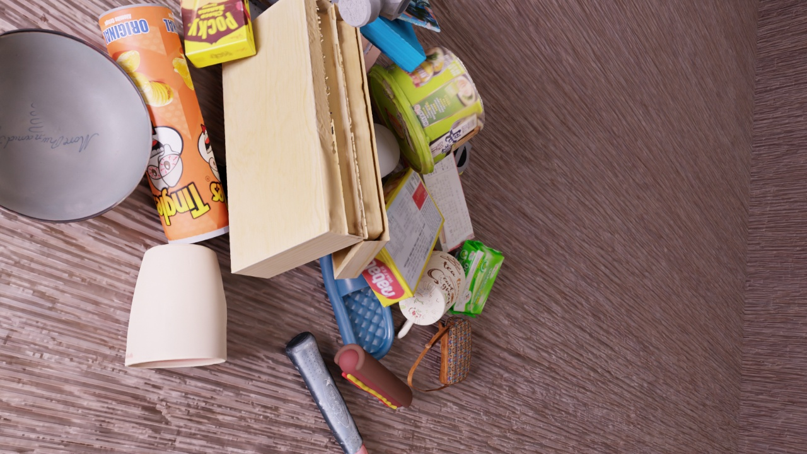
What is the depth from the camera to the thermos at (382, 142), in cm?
66.2
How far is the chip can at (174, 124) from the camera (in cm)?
53.9
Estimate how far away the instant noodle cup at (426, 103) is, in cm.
70.9
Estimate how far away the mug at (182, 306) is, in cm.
54.2
